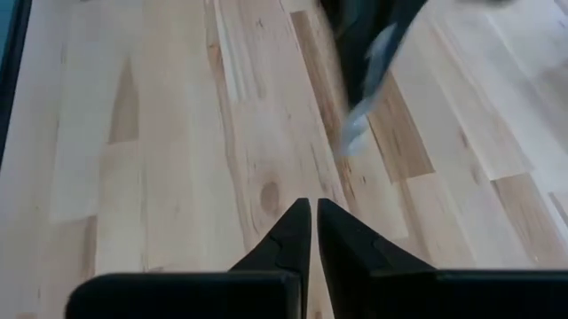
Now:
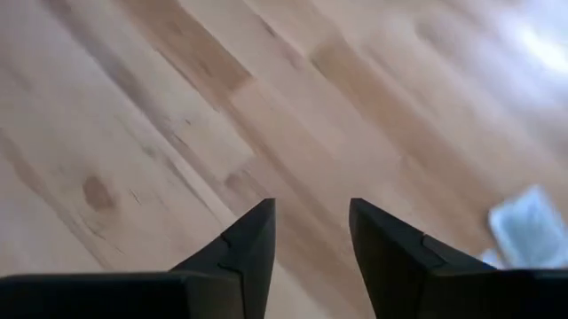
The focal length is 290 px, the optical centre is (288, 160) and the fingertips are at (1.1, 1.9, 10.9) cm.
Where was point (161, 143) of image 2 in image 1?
[336, 185]
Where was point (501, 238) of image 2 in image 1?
out of view
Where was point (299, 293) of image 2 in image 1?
out of view
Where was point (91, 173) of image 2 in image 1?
[274, 180]
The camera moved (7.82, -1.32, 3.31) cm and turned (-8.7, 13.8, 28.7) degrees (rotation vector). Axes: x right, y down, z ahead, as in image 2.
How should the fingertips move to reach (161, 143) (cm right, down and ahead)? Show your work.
In image 1: (336, 185)
Lens distortion: small
With the camera's turn undone = (336, 185) rotated by (8.7, -13.8, -28.7) degrees = (264, 134)
Shift in x = 264 - 161 = 103 px
Pixels from centre = 264 - 288 = -24 px
Depth = (focal length * move right - pixels from centre * move ahead) / shift = (290 * 7.82 - (-24) * 3.31) / 103 = (2267.8 - (-79.44)) / 103 = 2347.24 / 103 = 22.8 cm
Right of the camera = (x - centre x) * depth / focal length = (161 - 288) * 22.8 / 290 = -10.0 cm
Down from the camera = (y - centre y) * depth / focal length = (143 - 160) * 22.8 / 290 = -1.3 cm
From the fingertips = (right, down, depth) - fingertips = (-10.0, -1.3, 22.8) - (1.1, 1.9, 10.9) = (-11.1, -3.2, 11.9) cm
If I closed now, would that point be between the fingertips? no
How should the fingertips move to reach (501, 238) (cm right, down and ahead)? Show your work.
In image 1: out of view, so can't triangulate
Estimated depth ≈ 21.7 cm
Right of the camera ≈ 16.2 cm
Down from the camera ≈ 6.0 cm
From the fingertips = (right, down, depth) - fingertips = (16.2, 6.0, 21.7) - (1.1, 1.9, 10.9) = (15.1, 4.1, 10.8) cm
If I closed now, would that point be between the fingertips? no
